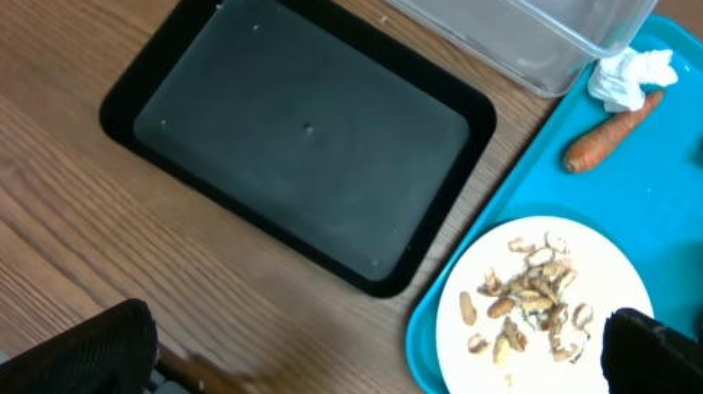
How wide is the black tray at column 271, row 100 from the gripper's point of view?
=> ~19.2 cm
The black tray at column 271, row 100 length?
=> ~27.5 cm
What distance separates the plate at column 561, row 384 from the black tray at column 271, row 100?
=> ~33.6 cm
